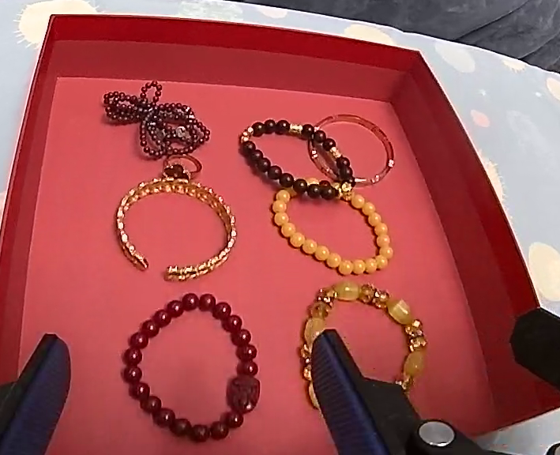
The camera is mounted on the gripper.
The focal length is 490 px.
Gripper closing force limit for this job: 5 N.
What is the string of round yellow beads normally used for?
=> It is normally worn around the wrist as jewelry.
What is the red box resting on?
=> A light patterned cloth
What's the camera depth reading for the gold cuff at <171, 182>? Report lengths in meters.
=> 0.246
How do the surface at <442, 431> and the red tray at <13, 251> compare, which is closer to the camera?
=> surface at <442, 431>
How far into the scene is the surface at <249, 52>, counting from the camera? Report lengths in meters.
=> 0.289
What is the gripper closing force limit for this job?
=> 5 N
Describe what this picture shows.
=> Several beaded bracelets, an open gold cuff and other small jewelry pieces lie in a red box on a patterned cloth, with dark gripper fingers at the lower edge.
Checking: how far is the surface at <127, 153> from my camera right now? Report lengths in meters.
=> 0.254
